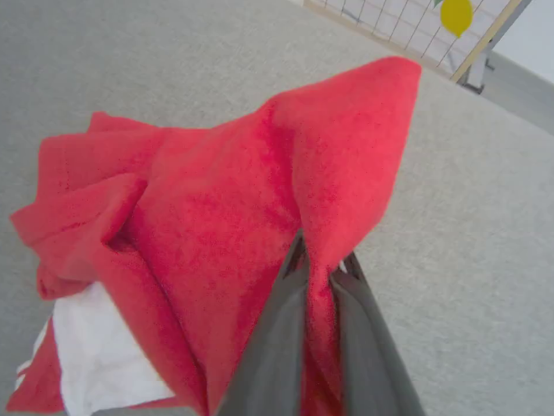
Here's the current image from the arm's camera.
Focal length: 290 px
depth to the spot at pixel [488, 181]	24.0 cm.
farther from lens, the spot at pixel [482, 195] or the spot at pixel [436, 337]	The spot at pixel [482, 195].
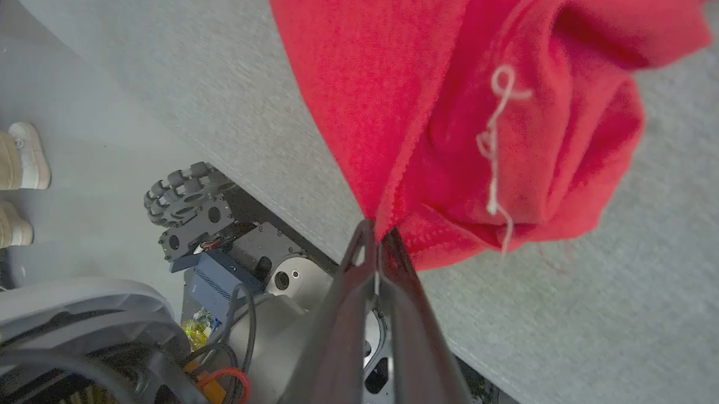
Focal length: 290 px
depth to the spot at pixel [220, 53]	16.0 cm.
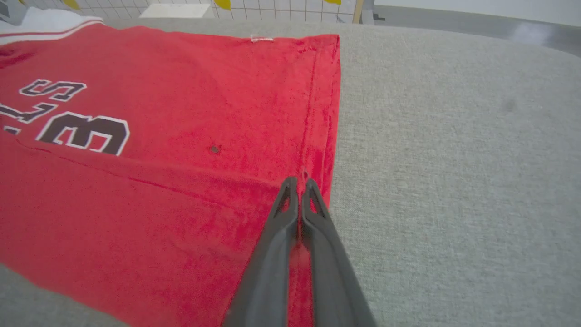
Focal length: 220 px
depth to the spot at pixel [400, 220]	13.7 cm.
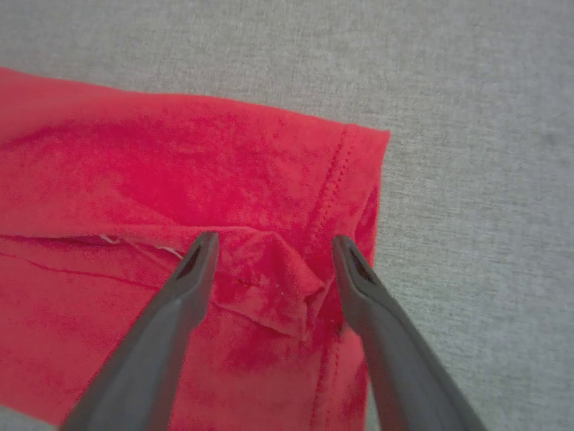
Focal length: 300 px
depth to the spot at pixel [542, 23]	14.3 cm.
